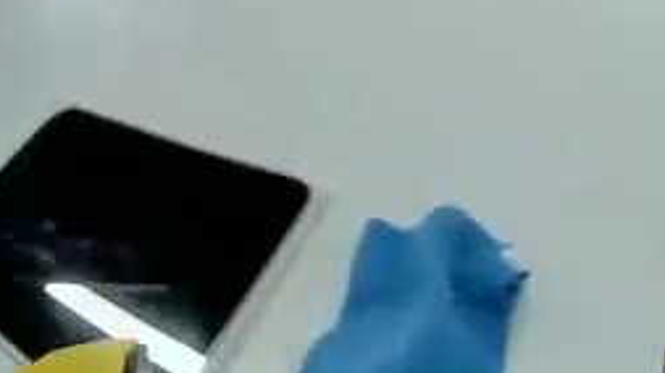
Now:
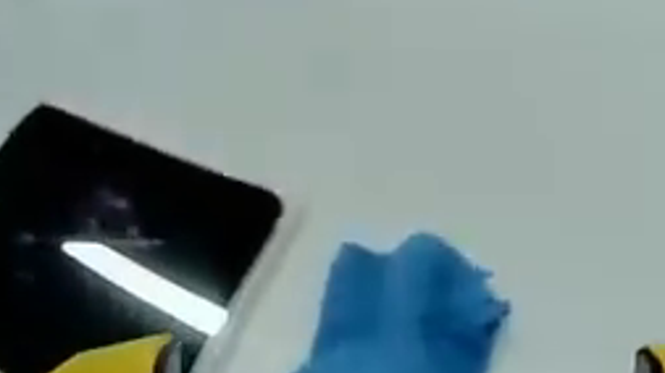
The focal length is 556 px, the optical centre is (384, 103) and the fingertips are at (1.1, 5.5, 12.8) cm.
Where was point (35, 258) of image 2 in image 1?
[55, 243]
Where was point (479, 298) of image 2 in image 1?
[499, 264]
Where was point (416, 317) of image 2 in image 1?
[440, 281]
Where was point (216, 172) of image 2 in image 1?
[245, 164]
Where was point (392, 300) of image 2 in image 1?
[417, 267]
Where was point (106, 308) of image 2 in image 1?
[124, 286]
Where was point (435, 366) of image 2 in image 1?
[458, 325]
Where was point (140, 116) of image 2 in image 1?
[166, 120]
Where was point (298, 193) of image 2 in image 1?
[324, 181]
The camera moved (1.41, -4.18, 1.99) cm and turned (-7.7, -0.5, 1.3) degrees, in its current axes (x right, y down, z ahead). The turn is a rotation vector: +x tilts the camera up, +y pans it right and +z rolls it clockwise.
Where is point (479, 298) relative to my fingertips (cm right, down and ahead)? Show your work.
In image 1: (499, 264)
Lens distortion: small
With the camera's turn undone = (499, 264) rotated by (7.7, 0.5, -1.3) degrees = (503, 183)
Shift in y = 183 - 298 = -115 px
Pixels from centre = 183 - 103 = 80 px
Depth = (focal length · move down - pixels from centre · move ahead) / shift = (556 · (-4.18) - 80 · 1.99) / (-115) = (-2324.08 - 159.2) / (-115) = -2483.28 / (-115) = 21.6 cm
Right of the camera ≈ 3.9 cm
Down from the camera ≈ 8.0 cm
From the fingertips = (right, down, depth) - fingertips = (3.9, 8.0, 21.6) - (1.1, 5.5, 12.8) = (2.8, 2.5, 8.8) cm
Between the fingers? no
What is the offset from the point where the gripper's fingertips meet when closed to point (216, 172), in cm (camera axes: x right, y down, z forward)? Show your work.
In image 1: (245, 164)
Lens distortion: small
With the camera's turn undone = (245, 164) rotated by (7.7, 0.5, -1.3) degrees = (252, 92)
Shift in y = 92 - 172 = -80 px
Pixels from centre = 92 - 103 = -11 px
Depth = (focal length · move down - pixels from centre · move ahead) / shift = (556 · (-4.18) - (-11) · 1.99) / (-80) = (-2324.08 - (-21.89)) / (-80) = -2302.19 / (-80) = 28.8 cm
Right of the camera ≈ -9.0 cm
Down from the camera ≈ 3.7 cm
From the fingertips = (right, down, depth) - fingertips = (-9.0, 3.7, 28.8) - (1.1, 5.5, 12.8) = (-10.1, -1.8, 16.0) cm
Between the fingers? no
